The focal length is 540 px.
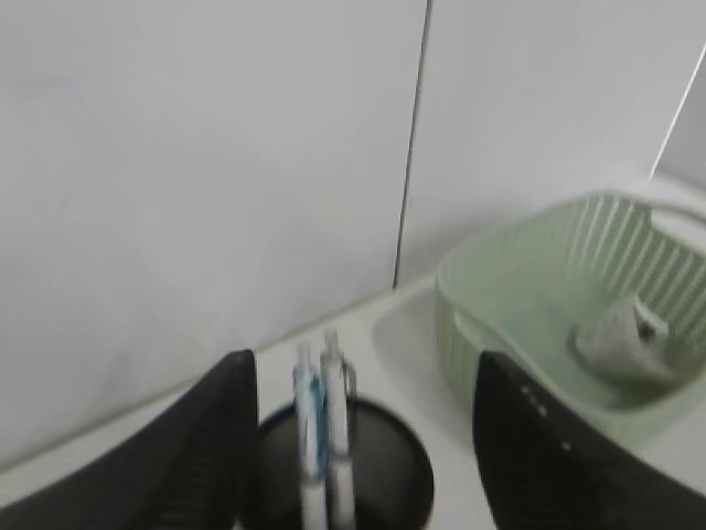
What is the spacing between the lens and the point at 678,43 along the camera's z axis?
512mm

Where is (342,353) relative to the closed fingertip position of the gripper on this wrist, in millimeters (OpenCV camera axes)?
(-10, 48, 276)

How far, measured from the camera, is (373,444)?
0.250 metres

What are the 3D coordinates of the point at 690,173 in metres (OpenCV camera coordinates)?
(0.377, -0.079, 0.613)

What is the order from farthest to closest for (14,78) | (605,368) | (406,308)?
(406,308), (605,368), (14,78)

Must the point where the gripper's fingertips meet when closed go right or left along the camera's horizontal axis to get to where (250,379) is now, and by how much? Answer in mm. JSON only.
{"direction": "left", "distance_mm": 23}

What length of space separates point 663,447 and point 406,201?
23.2 cm

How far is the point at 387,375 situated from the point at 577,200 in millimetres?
198

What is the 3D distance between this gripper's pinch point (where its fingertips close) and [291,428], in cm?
14.5

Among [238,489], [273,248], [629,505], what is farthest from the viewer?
[273,248]

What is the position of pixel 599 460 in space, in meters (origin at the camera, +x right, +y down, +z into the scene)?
(0.034, 0.030, 0.076)

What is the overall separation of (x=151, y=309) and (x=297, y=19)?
185 millimetres

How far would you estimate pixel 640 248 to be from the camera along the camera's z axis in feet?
1.349

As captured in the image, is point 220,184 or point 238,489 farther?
point 220,184

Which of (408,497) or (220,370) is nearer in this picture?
(220,370)

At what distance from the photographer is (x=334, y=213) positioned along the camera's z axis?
0.369 meters

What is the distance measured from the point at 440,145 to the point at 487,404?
30.5 cm

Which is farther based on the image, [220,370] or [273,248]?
[273,248]

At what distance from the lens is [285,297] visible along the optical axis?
38.8cm

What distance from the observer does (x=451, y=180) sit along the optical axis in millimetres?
424

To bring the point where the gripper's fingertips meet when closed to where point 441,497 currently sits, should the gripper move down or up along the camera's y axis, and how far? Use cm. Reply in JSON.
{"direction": "down", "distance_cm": 11.6}

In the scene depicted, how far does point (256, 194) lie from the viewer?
321mm

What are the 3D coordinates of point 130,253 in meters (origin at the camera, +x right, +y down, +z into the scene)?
(-0.120, 0.005, 0.295)

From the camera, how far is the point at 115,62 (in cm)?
23.6

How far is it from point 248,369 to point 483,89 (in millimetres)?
330

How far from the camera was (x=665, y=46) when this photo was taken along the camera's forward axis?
0.502 m

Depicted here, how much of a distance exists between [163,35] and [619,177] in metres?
0.517
